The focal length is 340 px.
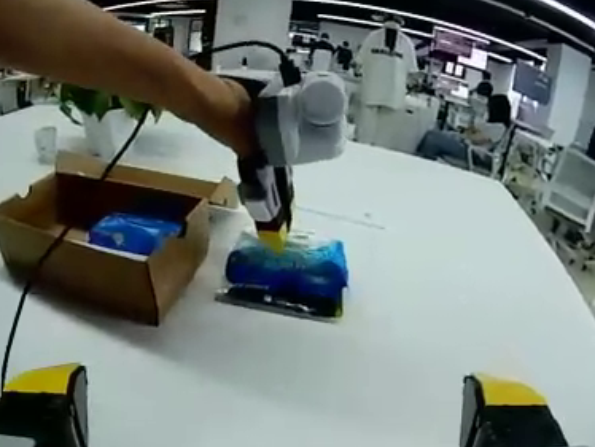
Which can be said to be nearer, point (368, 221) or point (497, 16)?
point (368, 221)

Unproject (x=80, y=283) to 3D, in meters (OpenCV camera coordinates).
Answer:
(-0.252, 0.072, 0.331)

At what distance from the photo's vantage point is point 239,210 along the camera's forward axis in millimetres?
596

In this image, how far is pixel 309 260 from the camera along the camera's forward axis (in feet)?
1.253

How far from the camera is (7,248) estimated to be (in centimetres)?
33.8

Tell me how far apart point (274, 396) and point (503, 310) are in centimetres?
36.6

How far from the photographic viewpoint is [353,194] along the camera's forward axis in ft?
2.408

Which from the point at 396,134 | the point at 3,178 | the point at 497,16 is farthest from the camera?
the point at 497,16

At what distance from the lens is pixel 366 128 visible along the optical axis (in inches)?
109.12

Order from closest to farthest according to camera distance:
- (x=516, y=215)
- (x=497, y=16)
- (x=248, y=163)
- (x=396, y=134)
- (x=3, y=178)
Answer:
(x=248, y=163), (x=3, y=178), (x=516, y=215), (x=396, y=134), (x=497, y=16)

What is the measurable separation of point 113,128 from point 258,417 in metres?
0.759

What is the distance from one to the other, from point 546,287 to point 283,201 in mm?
520

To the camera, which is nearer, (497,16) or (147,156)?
(147,156)

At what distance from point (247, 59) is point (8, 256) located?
17.804 ft

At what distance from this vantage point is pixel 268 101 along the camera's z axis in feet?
0.822

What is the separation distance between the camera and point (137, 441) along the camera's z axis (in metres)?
0.215

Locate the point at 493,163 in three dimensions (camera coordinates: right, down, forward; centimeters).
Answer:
(183.8, -55.0, 272.5)

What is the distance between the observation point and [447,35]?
2.731 metres

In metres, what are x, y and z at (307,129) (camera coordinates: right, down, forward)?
(0.009, -0.072, 0.253)

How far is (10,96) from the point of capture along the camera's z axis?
3.831 metres

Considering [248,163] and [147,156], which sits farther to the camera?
[147,156]

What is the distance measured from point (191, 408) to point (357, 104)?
9.309 feet

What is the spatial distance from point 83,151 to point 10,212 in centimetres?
49.5
